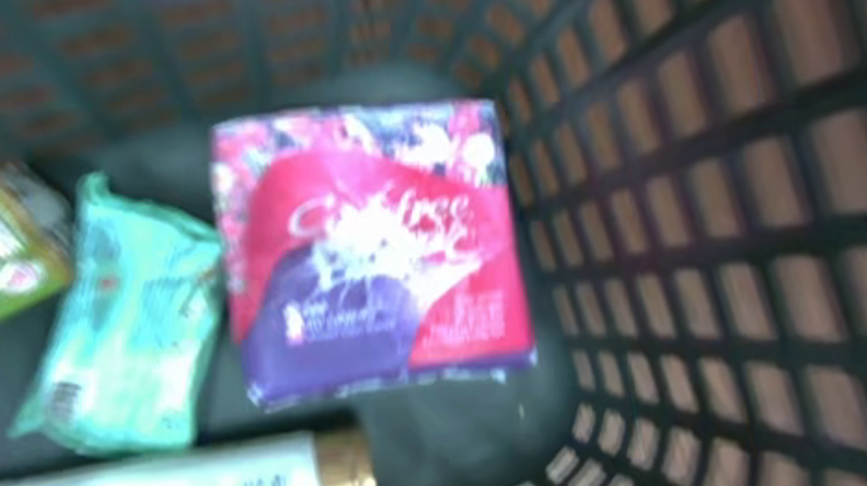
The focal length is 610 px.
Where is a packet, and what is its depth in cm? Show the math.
Position in the image: (112, 401)
Opposite edges: (97, 452), (165, 207)
Apparent size = sqrt((165 - 97)^2 + (452 - 207)^2) = 254 px
True size ≈ 11.8 cm
Depth = focal length * true size / apparent size = 610 * 11.8 / 254 = 28.3 cm
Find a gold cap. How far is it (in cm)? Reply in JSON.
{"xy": [342, 447], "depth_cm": 27.8}
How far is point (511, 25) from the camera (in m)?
0.250
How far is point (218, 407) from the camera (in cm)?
30.4
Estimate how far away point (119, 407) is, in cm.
27.7
